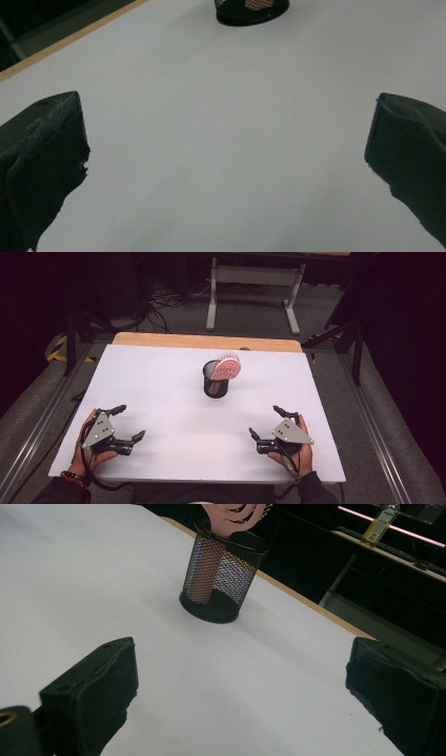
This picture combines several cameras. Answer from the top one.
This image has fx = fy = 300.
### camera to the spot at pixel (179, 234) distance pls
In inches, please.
approx. 5.9in

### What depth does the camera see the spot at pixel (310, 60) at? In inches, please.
approx. 9.6in

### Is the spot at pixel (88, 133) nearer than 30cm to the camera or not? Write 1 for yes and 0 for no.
1

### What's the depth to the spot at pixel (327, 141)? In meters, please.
approx. 0.178m

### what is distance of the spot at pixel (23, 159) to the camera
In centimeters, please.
approx. 6.3cm

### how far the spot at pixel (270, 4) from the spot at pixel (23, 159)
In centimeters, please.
approx. 29.6cm

